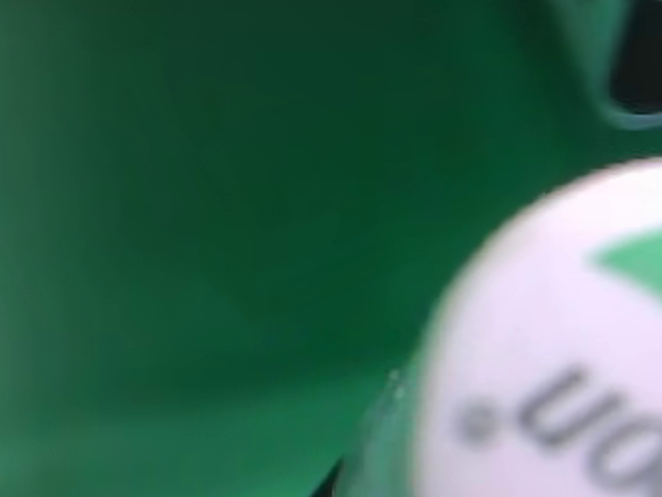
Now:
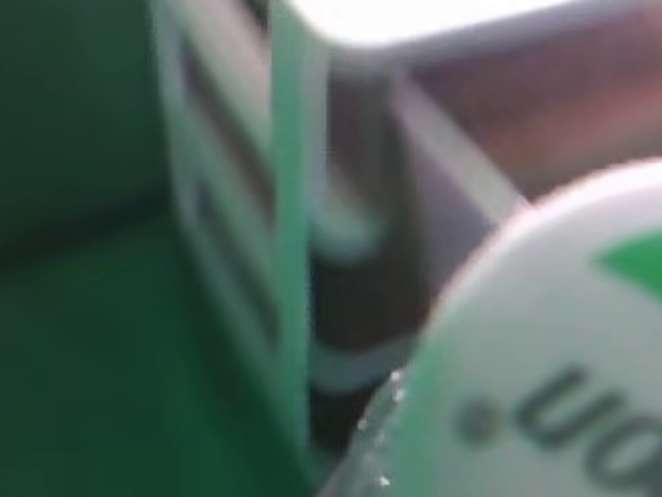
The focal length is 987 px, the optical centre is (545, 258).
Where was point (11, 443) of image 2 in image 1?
[305, 45]
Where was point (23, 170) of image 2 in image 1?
out of view
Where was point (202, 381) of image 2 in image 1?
[494, 22]
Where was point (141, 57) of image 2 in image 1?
out of view
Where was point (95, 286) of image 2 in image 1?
out of view
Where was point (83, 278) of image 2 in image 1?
out of view
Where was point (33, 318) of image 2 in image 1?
out of view
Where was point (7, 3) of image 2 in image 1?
out of view
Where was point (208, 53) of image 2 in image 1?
out of view
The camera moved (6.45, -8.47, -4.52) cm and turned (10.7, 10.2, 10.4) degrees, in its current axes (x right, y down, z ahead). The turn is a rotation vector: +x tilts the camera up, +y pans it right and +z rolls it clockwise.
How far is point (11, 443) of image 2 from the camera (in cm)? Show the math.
In image 1: (305, 45)
Lens distortion: small
Corrected for the turn = (305, 45) rotated by (-10.7, -10.2, -10.4) degrees = (95, 290)
Disparity in y = 290 - 443 = -153 px
Pixels from centre = 290 - 258 = 32 px
Depth = (focal length * move down - pixels from centre * move ahead) / disparity = (987 * (-8.47) - 32 * (-4.52)) / (-153) = (-8359.89 - (-144.64)) / (-153) = -8215.25 / (-153) = 53.7 cm
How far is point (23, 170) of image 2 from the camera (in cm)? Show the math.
In image 1: out of view, so can't triangulate
Estimated depth ~ 58.8 cm
